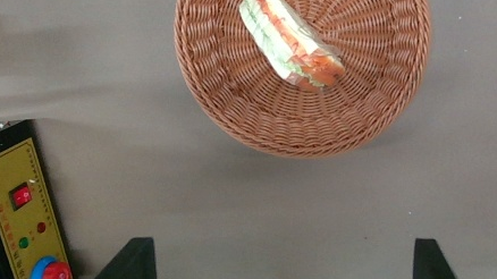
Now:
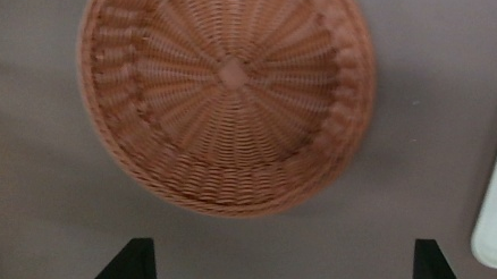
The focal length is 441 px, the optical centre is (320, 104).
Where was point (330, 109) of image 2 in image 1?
[393, 41]
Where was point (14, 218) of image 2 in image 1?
[143, 218]
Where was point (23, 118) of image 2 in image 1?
[132, 128]
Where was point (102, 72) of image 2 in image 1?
[198, 61]
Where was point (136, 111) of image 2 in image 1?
[230, 90]
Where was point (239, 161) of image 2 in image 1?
[327, 109]
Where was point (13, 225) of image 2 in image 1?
[143, 224]
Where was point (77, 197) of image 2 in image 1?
[193, 184]
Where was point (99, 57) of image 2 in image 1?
[193, 49]
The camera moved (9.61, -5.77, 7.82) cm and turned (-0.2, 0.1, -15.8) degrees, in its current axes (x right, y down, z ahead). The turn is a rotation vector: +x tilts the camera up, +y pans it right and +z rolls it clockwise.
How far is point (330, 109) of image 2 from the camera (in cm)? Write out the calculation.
Same point in image 1: (393, 41)
Lens distortion: small
Without the rotation = (393, 41) rotated by (0.2, -0.1, 15.8) degrees = (407, 62)
Disparity in x = 407 − 330 = 77 px
Pixels from centre = 407 − 320 = 87 px
Depth = (focal length × move right − pixels from centre × move ahead) / disparity = (441 × 9.61 − 87 × 7.82) / 77 = (4238.01 − 680.34) / 77 = 3557.67 / 77 = 46.2 cm
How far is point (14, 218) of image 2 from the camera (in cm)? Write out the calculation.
Same point in image 1: (143, 218)
Lens distortion: small
Without the rotation = (143, 218) rotated by (0.2, -0.1, 15.8) degrees = (118, 164)
Disparity in x = 118 − 14 = 104 px
Pixels from centre = 118 − 320 = -202 px
Depth = (focal length × move right − pixels from centre × move ahead) / disparity = (441 × 9.61 − (-202) × 7.82) / 104 = (4238.01 − (-1579.64)) / 104 = 5817.65 / 104 = 55.9 cm
